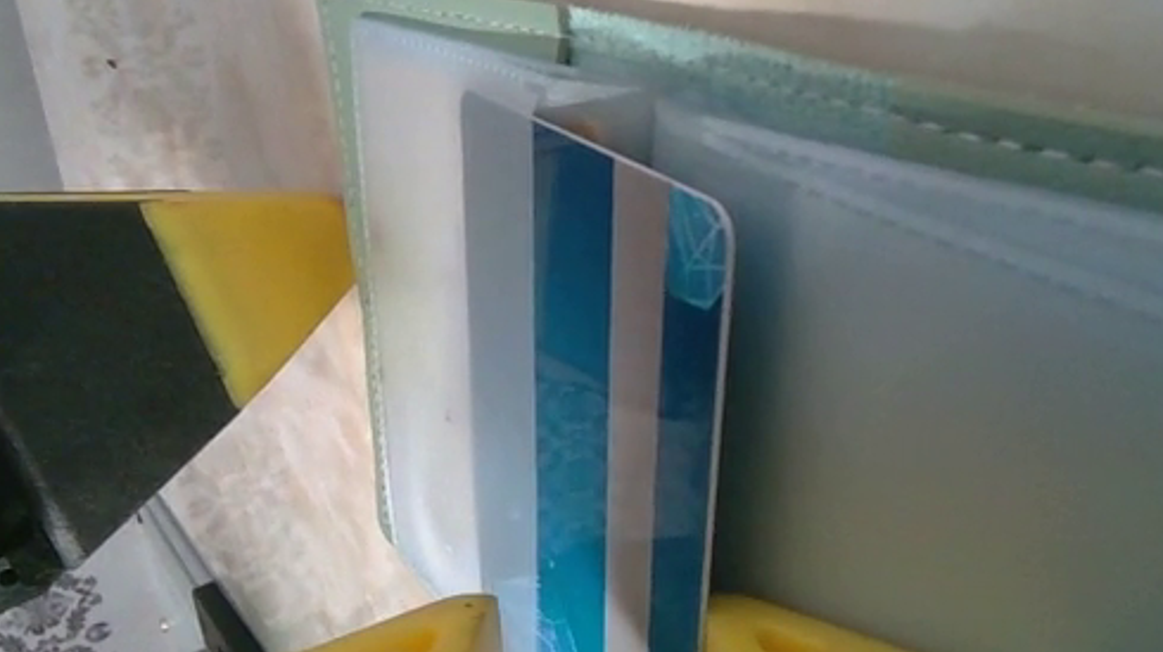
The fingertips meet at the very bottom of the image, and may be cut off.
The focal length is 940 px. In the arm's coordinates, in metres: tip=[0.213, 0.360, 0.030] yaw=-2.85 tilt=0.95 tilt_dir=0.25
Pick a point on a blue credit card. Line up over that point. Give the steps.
Blue credit card: pixel (630, 420)
Spot straight below the gripper: (632, 622)
Offset right in the picture ~ -0.003 m
Offset up in the picture ~ 0.022 m
Picture right, in the arm's axes = (cos(yaw), sin(yaw)) = (cos(-2.85), sin(-2.85)) = (-0.958, -0.287)
Picture up, in the arm's axes = (-sin(yaw), cos(yaw)) = (0.287, -0.958)
Move = offset right * picture right + offset up * picture up = -0.003 * (-0.958, -0.287) + 0.022 * (0.287, -0.958) = (0.009, -0.020) m
Goal = tip + move = (0.213, 0.360) + (0.009, -0.020) = (0.222, 0.340) m
Distance to move = sqrt(0.009**2 + (-0.020)**2) = 0.022 m
Lined up to begin with (within 0.02 m)? 0.022 >= 0.02, so no
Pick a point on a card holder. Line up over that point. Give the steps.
Card holder: pixel (950, 136)
Spot straight below the gripper: (632, 622)
Offset right in the picture ~ 0.018 m
Offset up in the picture ~ 0.052 m
Picture right, in the arm's axes = (cos(yaw), sin(yaw)) = (cos(-2.85), sin(-2.85)) = (-0.958, -0.287)
Picture up, in the arm's axes = (-sin(yaw), cos(yaw)) = (0.287, -0.958)
Move = offset right * picture right + offset up * picture up = 0.018 * (-0.958, -0.287) + 0.052 * (0.287, -0.958) = (-0.002, -0.055) m
Goal = tip + move = (0.213, 0.360) + (-0.002, -0.055) = (0.211, 0.305) m
Distance to move = sqrt((-0.002)**2 + (-0.055)**2) = 0.055 m
Lined up to begin with (within 0.02 m)? 0.055 >= 0.02, so no
